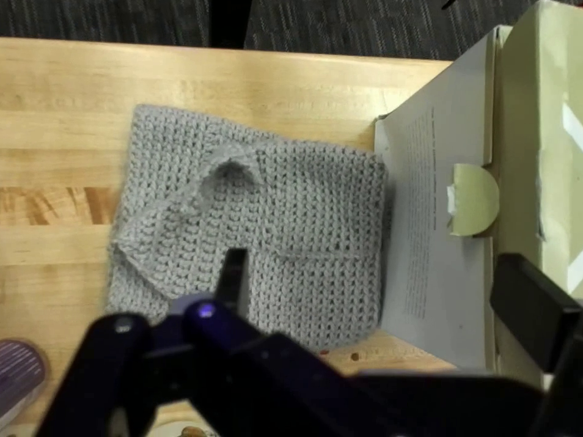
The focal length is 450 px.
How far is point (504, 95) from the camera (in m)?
0.19
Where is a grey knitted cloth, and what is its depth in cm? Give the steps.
Position in the image: (265, 211)
Endpoints: (118, 206), (382, 255)
Span in pixels = √((382 − 118)² + (255 − 206)²) = 269 px
True span ≈ 18.4 cm
Depth = focal length × true span ÷ span in pixels = 450 × 18.4 ÷ 269 = 30.8 cm
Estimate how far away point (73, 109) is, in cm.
31.3
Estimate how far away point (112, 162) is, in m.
0.32
